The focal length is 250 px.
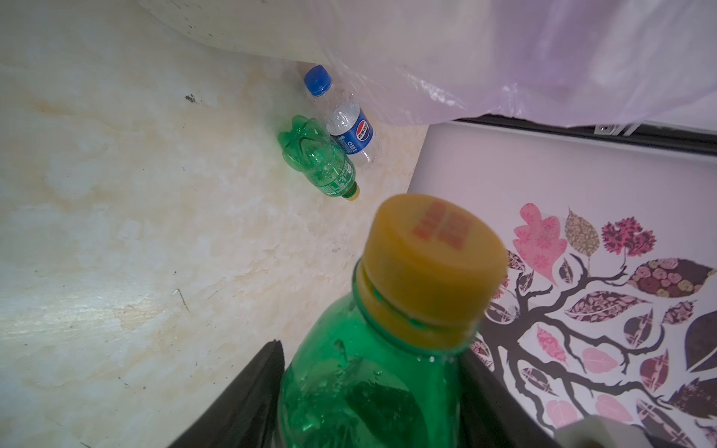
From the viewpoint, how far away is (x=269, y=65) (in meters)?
0.276

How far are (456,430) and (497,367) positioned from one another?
68.1cm

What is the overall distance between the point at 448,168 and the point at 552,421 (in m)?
0.607

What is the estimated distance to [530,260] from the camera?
0.617 metres

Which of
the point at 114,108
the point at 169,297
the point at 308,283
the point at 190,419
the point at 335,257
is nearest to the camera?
the point at 114,108

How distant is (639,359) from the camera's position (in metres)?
0.506

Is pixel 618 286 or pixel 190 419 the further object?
pixel 618 286

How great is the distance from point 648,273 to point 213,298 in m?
0.807

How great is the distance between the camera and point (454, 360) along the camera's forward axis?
2.99 inches

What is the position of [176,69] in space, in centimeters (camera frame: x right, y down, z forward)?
(-15.7, -11.3, 20.9)

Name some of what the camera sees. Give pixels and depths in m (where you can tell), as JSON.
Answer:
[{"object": "crinkled pink film bag", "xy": [504, 58]}, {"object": "yellow cap", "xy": [434, 263]}, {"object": "blue cap", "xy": [318, 81], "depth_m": 0.302}]

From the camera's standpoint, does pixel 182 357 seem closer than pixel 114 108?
No

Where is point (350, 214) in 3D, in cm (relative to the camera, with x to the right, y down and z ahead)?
(-2.5, 0.1, 49.9)

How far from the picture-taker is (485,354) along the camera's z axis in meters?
0.629

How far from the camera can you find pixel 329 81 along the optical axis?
0.309 metres

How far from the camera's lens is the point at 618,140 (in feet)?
1.860

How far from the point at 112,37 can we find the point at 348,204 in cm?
35.8

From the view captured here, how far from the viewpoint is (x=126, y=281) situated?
8.71 inches
